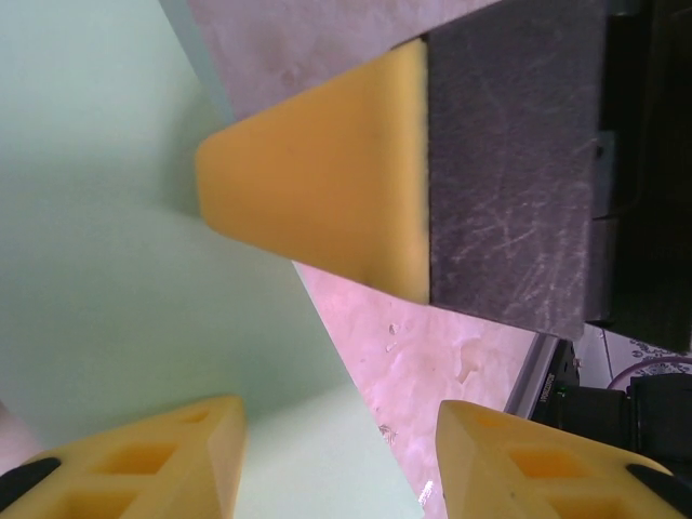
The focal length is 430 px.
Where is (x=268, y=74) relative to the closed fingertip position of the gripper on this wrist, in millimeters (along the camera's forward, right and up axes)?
(86, -31, 115)

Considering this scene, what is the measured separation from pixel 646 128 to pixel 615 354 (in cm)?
74.9

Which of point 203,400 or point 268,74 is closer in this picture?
point 203,400

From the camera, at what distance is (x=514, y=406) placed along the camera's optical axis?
0.379 metres

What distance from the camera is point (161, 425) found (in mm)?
75

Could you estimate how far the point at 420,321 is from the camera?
0.259 metres

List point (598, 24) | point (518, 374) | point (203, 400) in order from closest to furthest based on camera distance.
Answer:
point (598, 24), point (203, 400), point (518, 374)

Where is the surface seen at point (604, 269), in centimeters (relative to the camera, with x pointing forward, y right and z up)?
(6.9, 4.3, -0.1)

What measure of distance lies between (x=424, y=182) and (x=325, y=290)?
149 millimetres

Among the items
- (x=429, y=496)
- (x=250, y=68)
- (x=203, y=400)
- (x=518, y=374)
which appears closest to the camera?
(x=203, y=400)

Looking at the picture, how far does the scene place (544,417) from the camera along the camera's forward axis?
0.409 m

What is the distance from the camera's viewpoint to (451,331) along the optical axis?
29.0 cm

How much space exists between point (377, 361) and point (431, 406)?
6.6 cm

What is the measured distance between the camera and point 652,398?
0.351 meters

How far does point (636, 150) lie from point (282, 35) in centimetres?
16.5

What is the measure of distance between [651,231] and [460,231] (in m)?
0.036

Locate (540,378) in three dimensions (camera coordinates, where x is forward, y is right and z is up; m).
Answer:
(0.423, 0.201, -0.116)

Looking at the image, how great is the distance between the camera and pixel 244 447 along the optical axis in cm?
9.3

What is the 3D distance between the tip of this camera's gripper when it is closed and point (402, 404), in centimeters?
15.6

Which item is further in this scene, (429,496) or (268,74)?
(429,496)

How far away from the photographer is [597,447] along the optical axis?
6.9 centimetres

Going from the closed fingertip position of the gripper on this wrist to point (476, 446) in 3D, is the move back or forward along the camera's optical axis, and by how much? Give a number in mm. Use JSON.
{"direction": "back", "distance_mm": 24}

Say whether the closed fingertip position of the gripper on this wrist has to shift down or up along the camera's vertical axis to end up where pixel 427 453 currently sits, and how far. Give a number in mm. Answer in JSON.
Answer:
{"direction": "down", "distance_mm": 80}

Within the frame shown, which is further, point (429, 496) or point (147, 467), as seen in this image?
point (429, 496)

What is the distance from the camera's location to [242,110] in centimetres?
16.9

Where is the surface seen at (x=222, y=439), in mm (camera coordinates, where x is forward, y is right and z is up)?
(77, -21, -32)
